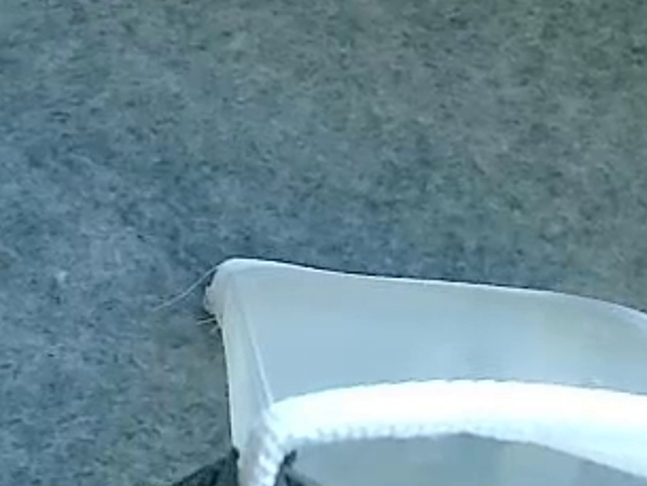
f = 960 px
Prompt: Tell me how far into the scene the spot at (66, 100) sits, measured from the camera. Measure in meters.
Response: 0.335

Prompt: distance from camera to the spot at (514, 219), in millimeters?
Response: 341

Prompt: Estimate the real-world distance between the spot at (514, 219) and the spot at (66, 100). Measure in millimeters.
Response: 161

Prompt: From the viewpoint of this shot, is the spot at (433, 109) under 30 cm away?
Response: nope

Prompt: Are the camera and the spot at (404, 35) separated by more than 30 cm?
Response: yep

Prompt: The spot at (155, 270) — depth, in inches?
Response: 12.4

